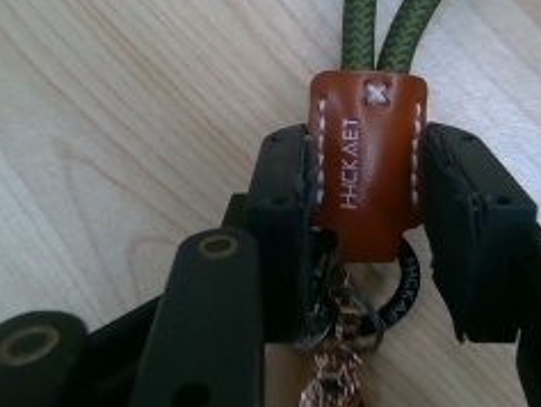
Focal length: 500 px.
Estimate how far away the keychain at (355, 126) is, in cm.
9.5
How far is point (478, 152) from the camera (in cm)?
8.6
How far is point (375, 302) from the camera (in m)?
0.12
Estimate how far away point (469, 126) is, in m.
0.12
